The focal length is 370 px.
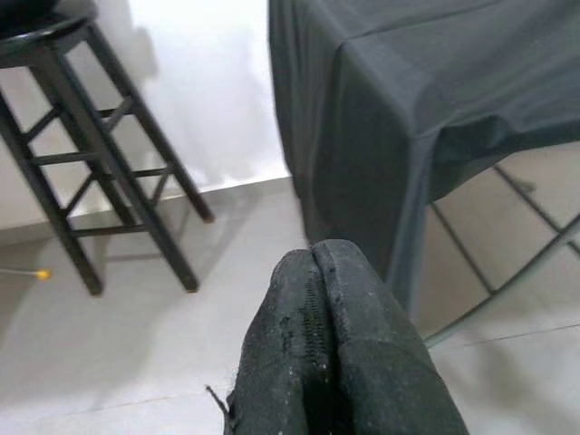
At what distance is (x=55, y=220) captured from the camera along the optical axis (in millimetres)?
817

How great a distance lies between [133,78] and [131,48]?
0.241 ft

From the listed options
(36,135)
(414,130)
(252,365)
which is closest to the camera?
(252,365)

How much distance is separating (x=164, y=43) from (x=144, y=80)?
111mm

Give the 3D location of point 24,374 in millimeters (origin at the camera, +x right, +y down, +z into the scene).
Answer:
(-634, 378, 858)

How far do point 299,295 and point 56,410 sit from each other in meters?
0.987

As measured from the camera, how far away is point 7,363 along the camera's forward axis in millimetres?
883

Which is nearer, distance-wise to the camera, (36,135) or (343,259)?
(343,259)

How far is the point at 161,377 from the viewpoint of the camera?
0.816 metres

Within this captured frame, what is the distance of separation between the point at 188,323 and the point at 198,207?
35.0cm

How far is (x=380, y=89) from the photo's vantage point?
257 mm

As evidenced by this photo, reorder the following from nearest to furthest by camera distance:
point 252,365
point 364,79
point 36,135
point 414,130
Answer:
point 252,365, point 414,130, point 364,79, point 36,135

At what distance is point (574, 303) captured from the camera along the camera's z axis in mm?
824

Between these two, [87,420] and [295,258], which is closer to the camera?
[295,258]

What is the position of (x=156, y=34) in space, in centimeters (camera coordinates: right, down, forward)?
(-31.5, -41.9, 84.0)

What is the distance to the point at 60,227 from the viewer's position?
0.825 meters

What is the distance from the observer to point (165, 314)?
36.36 inches

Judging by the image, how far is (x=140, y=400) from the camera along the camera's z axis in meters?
0.789

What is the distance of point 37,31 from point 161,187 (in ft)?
1.315

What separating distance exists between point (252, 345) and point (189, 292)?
0.943 metres

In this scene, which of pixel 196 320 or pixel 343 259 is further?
pixel 196 320

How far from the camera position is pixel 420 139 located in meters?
0.220

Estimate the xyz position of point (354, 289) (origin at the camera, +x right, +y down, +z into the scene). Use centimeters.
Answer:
(1.2, 1.4, 6.9)
